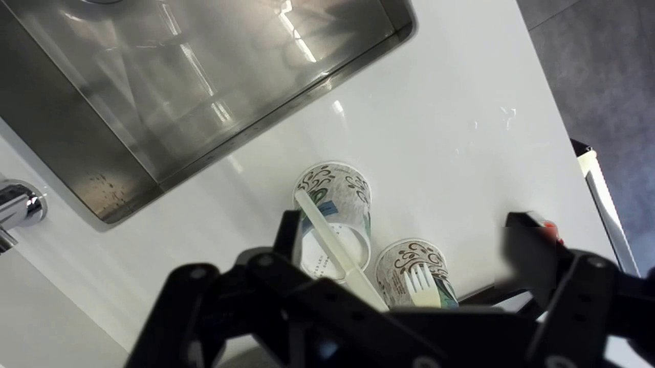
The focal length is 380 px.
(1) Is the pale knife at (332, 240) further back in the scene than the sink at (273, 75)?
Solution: No.
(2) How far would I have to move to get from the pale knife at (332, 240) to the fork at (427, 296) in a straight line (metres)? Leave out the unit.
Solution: 0.103
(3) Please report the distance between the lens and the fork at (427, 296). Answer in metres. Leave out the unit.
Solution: 0.332
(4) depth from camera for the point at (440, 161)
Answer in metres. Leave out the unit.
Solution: 0.405
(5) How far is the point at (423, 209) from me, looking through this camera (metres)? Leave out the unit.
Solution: 0.427
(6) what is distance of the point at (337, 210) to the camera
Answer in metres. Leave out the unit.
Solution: 0.318
